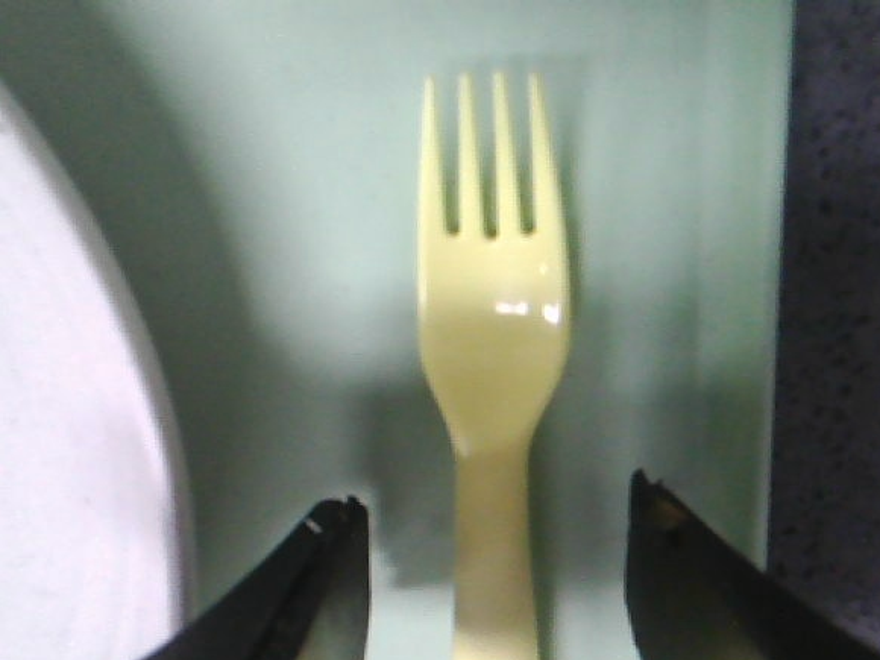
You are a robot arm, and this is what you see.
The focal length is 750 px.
(1) Operator here: in the gripper camera, should I jog up or down to aim at the fork at (x=495, y=322)?
Solution: up
(2) What advance is still needed to bring the fingertips level with the plate at (x=91, y=478), in millimetres? Digits only.
Solution: 12
(3) To center the plate at (x=91, y=478) on the gripper's axis, what sideways and vertical motion is required, in millimetres?
Solution: left: 68, then up: 6
